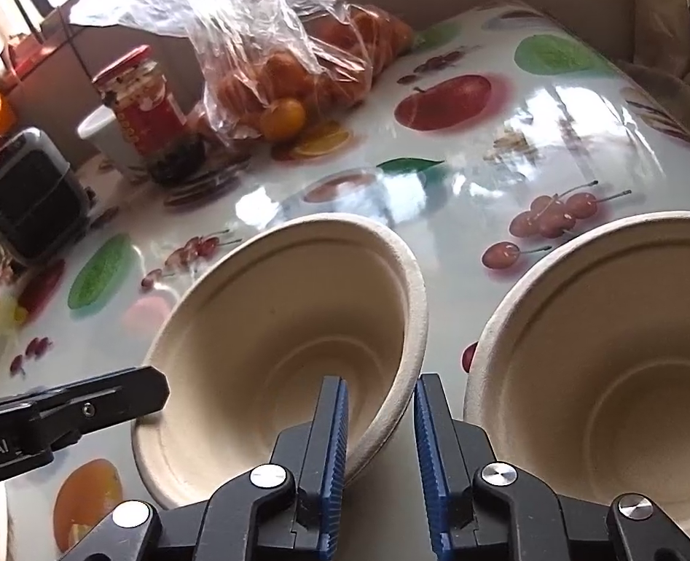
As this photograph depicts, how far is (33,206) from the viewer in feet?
1.310

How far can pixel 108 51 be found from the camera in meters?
0.572

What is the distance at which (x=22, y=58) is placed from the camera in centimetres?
57.3

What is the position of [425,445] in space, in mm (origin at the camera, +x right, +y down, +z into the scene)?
(17, 36, 94)

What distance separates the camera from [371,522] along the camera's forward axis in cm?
15.0

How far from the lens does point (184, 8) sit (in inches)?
14.45

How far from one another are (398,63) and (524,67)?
0.155m

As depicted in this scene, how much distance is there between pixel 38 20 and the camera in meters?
0.536

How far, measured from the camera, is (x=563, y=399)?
0.443 feet

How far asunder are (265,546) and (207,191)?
353 mm

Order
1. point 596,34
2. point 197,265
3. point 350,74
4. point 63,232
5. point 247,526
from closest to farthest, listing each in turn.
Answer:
point 247,526 → point 197,265 → point 350,74 → point 63,232 → point 596,34

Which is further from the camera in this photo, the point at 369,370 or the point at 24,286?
the point at 24,286

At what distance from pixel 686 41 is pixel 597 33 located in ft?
0.442

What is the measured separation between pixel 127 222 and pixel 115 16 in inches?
9.11

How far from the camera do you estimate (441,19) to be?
50.0cm

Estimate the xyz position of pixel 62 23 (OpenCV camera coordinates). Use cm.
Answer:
(-46.9, -41.0, 53.5)

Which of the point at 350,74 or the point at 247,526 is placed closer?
the point at 247,526

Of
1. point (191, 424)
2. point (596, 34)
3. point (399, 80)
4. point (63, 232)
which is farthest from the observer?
point (596, 34)

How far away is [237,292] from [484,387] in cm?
11.9

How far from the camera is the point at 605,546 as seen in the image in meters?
0.059

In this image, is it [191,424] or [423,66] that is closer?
[191,424]

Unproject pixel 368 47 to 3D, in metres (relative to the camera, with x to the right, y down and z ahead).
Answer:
(0.019, -0.219, 0.382)
